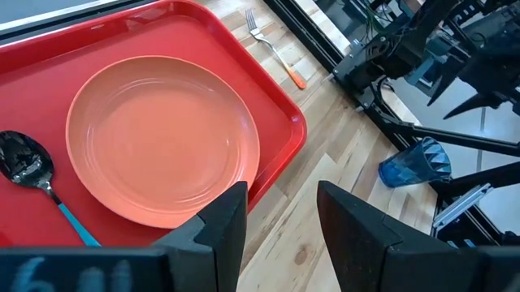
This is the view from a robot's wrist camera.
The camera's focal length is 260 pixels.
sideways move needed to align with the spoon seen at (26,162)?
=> 10 in to the left.
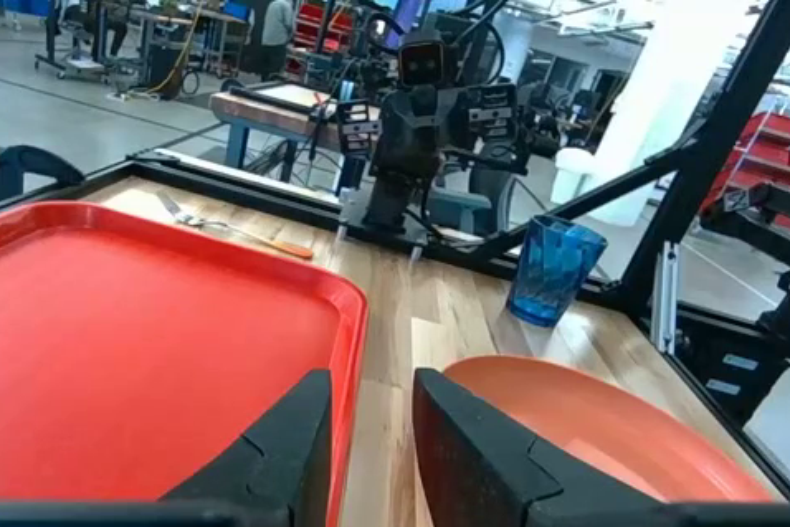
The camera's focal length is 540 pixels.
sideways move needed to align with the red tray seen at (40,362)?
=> 8 in to the left.
